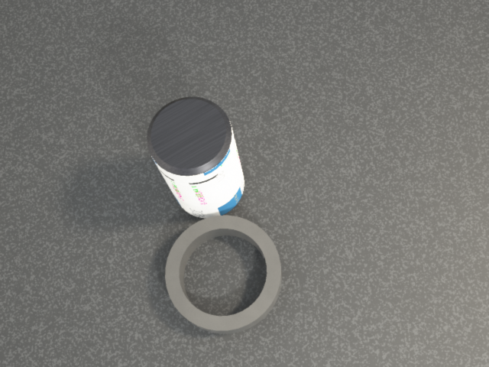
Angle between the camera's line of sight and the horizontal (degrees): 70
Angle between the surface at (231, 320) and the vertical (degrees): 90
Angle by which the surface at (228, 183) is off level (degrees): 90
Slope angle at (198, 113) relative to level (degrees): 0
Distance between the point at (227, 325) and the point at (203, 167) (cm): 14.3
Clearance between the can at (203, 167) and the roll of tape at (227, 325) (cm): 0.5
